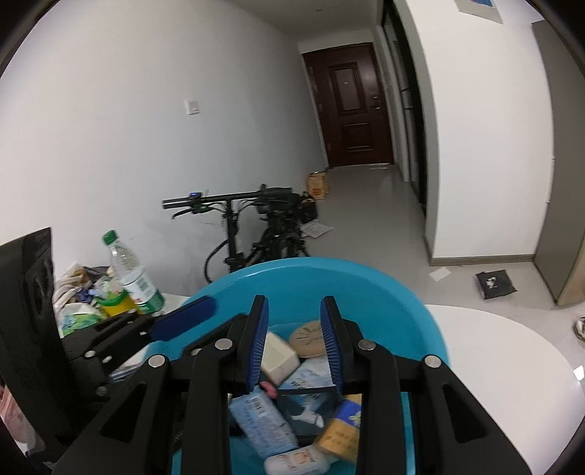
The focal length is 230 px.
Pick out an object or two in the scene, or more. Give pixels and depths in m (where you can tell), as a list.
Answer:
- blue plastic basin (365,281): 0.274 m
- dark box (305,406): 0.207 m
- white table (512,365)
- water bottle (134,277)
- round tan lid (309,337): 0.294 m

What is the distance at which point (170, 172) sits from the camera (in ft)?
3.099

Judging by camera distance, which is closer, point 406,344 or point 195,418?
point 195,418

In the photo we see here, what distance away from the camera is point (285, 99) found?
220.2 centimetres

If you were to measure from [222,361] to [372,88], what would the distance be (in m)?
3.996

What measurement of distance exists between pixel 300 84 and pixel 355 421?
362.1 centimetres

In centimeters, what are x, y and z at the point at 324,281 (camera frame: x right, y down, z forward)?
(4.7, 5.3, 31.8)

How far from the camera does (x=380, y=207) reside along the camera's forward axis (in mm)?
2242

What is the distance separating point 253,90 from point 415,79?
145.8cm

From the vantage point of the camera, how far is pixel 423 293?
3.841 feet

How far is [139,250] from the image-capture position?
80.3 centimetres

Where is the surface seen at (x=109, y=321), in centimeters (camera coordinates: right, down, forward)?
(-14.0, 5.9, 12.4)

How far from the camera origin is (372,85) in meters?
2.793

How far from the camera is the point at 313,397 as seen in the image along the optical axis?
0.699 ft

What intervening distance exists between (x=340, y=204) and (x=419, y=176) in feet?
3.162

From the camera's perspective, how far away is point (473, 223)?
108.4cm

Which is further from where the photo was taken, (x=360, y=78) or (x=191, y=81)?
(x=360, y=78)
